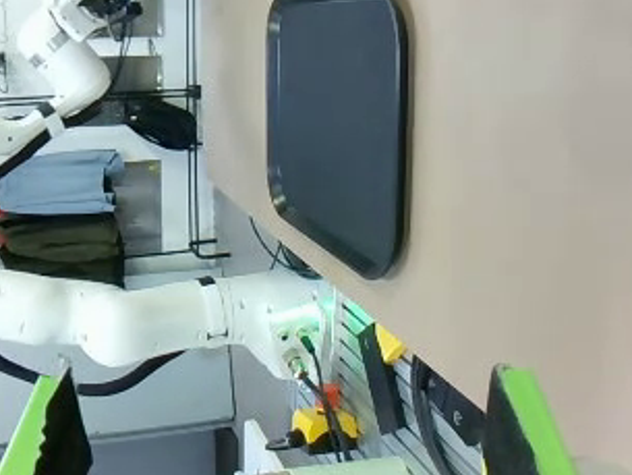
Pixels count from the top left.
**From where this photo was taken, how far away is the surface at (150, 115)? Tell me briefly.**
4.37 meters from the camera.

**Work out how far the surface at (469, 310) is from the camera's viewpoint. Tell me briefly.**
Depth: 0.54 meters.

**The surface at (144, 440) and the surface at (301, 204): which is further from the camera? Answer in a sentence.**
The surface at (144, 440), it's more distant.

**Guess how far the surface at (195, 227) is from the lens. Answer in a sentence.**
I'd say 4.79 meters.

